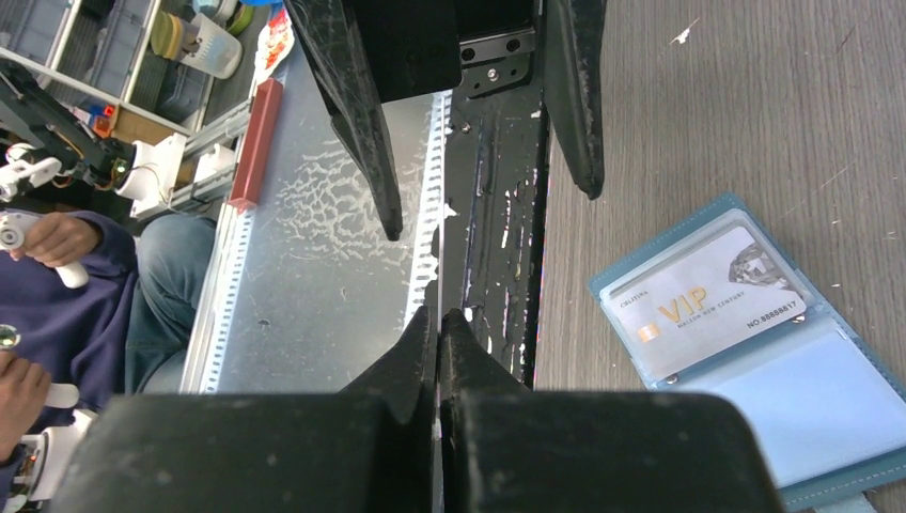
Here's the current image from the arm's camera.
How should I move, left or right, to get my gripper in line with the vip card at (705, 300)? right
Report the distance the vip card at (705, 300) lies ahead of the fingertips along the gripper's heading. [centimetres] 6.6
